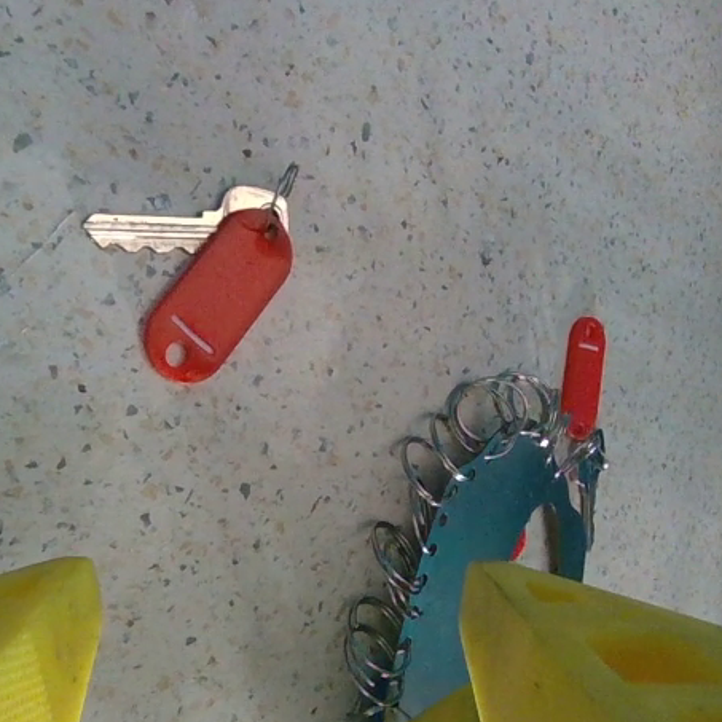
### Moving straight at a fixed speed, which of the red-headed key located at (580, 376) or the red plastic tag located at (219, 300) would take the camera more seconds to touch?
the red-headed key

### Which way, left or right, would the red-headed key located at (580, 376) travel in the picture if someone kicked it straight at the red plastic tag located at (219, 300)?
left

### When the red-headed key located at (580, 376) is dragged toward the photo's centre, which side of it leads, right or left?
left

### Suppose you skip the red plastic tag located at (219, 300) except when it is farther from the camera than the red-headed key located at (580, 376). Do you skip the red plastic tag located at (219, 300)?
yes

